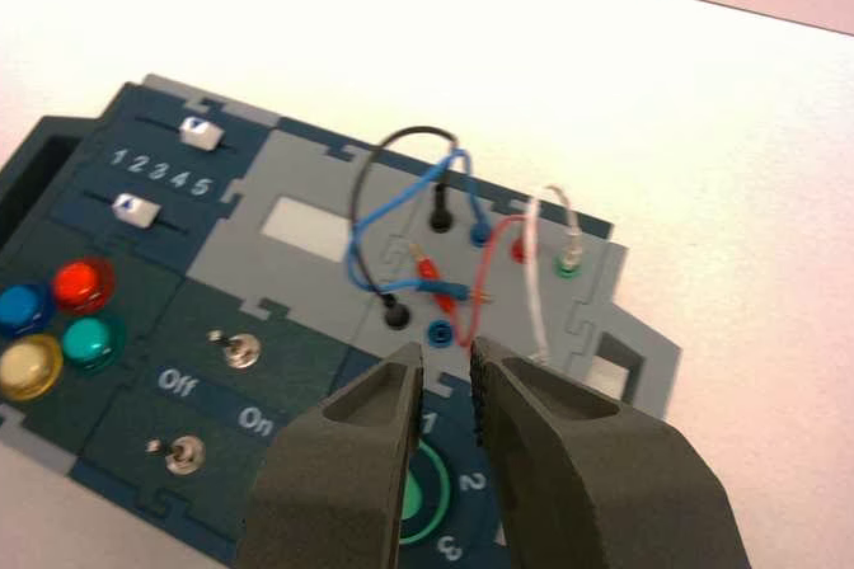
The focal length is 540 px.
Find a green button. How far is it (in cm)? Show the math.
Pixel: (88, 339)
Edge pixels: (69, 359), (104, 324)
Apparent size = √((104 - 69)² + (359 - 324)²) = 49 px
Real size ≈ 2.4 cm
Distance = focal length × real size / apparent size = 540 × 2.4 / 49 = 26.4 cm
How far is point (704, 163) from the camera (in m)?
0.385
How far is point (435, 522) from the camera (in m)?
0.217
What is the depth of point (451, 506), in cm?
23.5
